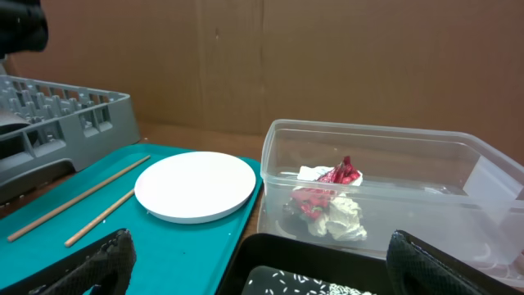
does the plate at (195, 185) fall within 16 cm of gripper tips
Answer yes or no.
No
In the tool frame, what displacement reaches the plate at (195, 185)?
You'd move 4.2 in left, 6.6 in down and 11.6 in forward.
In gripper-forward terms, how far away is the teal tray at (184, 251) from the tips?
About 6.5 in along the axis.
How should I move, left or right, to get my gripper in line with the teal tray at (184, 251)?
Left, I think.
